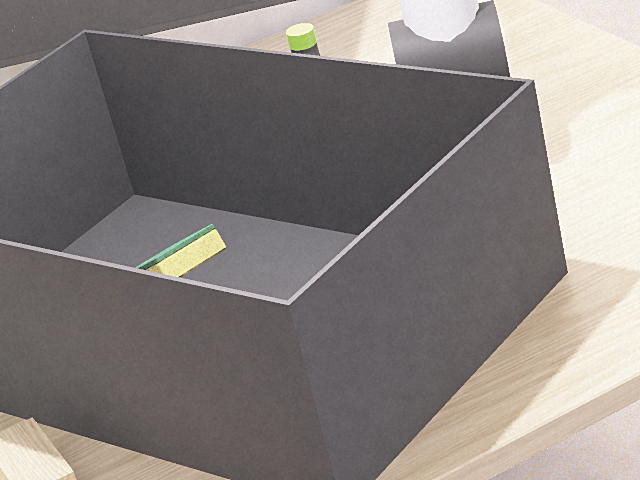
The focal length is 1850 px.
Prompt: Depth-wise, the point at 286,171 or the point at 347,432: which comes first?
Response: That would be the point at 347,432.

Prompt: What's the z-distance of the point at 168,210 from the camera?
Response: Maybe 2.17 metres.

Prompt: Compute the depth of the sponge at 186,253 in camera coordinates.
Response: 1.86 metres or so.

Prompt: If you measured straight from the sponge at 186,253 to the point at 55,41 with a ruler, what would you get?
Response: Around 0.50 metres, point to point.

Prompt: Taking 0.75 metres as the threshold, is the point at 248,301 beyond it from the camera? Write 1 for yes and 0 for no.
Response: 1

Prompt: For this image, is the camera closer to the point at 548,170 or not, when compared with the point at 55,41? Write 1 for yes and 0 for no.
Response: 1

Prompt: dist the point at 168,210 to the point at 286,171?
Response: Around 0.20 metres, point to point.

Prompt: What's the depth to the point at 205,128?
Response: Roughly 2.08 metres from the viewpoint.

